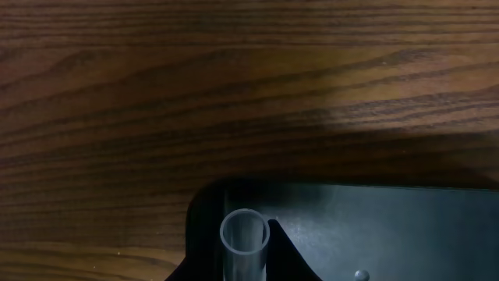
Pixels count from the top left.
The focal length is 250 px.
<question>Which way to the tray at [390, 226] from the tool tip, left or right?</question>
<answer>right</answer>
<question>distance camera the tray at [390, 226]
Measure in inches. Digits only.</question>
<answer>5.6</answer>
